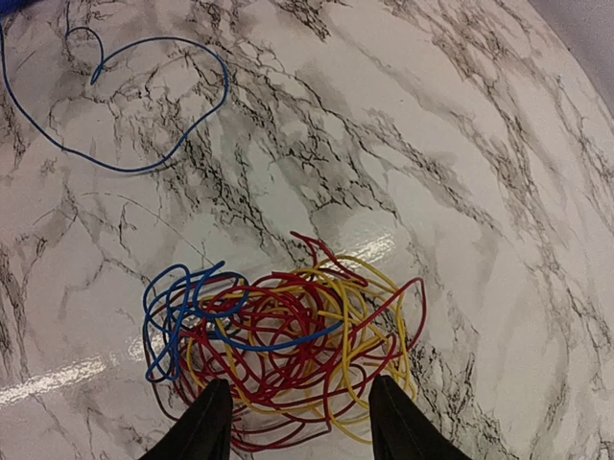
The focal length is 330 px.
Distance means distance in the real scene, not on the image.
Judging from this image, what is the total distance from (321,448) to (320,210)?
14.6 cm

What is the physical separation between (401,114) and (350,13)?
112mm

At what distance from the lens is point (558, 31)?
11.11 inches

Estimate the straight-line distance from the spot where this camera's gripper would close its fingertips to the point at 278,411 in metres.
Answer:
0.091

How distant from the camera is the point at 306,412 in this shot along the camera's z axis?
0.562 feet

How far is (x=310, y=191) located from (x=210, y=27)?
167 mm

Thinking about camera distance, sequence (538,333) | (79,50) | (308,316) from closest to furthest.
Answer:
(308,316) → (538,333) → (79,50)

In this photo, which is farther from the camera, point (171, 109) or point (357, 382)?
point (171, 109)

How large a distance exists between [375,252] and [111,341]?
172mm

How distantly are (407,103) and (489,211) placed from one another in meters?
0.099

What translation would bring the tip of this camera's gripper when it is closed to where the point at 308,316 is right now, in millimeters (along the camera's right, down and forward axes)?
(4, -5, 75)

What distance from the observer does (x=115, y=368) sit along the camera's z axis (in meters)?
0.169

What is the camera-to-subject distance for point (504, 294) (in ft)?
0.642

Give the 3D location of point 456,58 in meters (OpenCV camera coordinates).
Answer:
(0.138, -0.148, 0.243)

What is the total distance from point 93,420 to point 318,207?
0.203m

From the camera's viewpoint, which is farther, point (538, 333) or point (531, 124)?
point (531, 124)

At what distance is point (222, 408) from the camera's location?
0.269 feet

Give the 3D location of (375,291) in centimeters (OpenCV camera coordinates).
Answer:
(4.5, 3.8, 19.1)

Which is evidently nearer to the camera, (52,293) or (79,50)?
(52,293)

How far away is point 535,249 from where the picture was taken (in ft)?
0.674

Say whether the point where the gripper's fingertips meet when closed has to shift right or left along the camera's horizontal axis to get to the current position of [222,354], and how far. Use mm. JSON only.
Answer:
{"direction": "left", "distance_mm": 45}

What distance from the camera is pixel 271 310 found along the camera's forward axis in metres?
0.173

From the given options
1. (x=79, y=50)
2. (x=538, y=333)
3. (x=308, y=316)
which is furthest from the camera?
(x=79, y=50)

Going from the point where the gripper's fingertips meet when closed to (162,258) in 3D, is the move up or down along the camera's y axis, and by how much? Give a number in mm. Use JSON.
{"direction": "up", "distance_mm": 33}

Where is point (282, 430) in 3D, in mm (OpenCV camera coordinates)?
(-10, 118, 168)

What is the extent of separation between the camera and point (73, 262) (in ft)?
0.599

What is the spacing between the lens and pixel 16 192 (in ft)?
0.624
